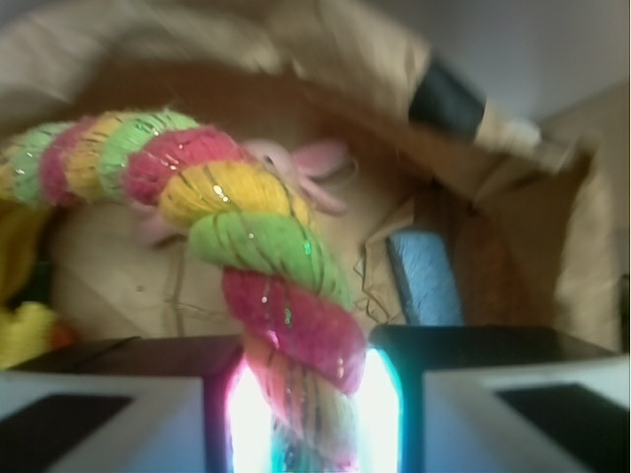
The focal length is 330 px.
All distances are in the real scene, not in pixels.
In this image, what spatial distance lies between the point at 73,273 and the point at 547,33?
0.367 m

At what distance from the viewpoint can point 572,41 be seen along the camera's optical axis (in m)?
0.238

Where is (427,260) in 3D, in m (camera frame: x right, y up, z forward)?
(0.070, -0.011, 0.178)

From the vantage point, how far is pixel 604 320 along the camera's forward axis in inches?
3.49

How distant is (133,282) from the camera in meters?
0.164

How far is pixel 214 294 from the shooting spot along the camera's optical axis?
17.2cm

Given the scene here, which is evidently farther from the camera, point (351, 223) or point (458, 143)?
point (351, 223)

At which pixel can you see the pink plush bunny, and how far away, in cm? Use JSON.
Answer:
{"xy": [306, 163], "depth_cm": 16.7}

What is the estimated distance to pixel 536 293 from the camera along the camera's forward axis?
0.098 meters

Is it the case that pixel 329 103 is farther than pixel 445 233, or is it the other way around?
pixel 445 233

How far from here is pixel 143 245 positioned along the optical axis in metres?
0.166

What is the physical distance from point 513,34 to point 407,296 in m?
0.216

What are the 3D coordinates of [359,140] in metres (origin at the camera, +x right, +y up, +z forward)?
(0.031, 0.053, 0.169)

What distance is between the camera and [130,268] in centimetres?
16.4

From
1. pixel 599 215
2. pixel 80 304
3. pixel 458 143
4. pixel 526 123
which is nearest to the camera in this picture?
pixel 599 215

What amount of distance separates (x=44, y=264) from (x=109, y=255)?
3.1 centimetres

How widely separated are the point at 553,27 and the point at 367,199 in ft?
0.748

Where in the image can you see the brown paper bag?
(513, 256)

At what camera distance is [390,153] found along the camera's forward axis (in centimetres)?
18.3

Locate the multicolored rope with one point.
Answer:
(246,237)
